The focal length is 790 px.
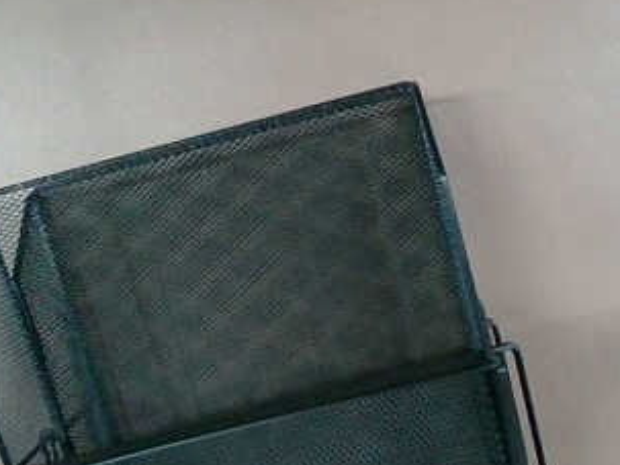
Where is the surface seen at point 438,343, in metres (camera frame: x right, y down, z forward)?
(0.082, 0.070, 0.494)

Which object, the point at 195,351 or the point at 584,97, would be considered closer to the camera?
the point at 584,97

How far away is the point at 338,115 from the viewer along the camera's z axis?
486 mm

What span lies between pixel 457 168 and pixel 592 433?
0.192 metres

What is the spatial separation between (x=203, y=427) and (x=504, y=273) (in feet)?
0.732

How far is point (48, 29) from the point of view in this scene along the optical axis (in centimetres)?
49.7

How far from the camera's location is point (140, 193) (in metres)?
0.499

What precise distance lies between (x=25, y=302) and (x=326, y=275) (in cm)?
17.5

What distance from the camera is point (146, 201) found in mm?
499

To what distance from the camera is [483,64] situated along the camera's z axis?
0.479m

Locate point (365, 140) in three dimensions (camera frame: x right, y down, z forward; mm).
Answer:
(34, -55, 486)

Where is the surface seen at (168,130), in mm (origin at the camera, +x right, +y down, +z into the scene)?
(-85, -61, 497)

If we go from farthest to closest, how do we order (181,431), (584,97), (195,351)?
(195,351)
(584,97)
(181,431)

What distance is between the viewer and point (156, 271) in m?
0.503

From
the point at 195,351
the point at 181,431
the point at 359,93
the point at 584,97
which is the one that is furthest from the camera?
the point at 195,351

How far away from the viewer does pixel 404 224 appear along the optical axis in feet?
1.605

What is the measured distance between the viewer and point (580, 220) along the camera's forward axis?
482 millimetres

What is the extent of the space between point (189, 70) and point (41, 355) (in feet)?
0.617

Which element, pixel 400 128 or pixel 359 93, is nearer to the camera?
pixel 359 93

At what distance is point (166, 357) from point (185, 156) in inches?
5.00

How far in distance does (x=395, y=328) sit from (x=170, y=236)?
0.151 meters

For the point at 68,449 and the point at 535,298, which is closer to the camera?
the point at 68,449

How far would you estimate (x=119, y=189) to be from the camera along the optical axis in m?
0.500
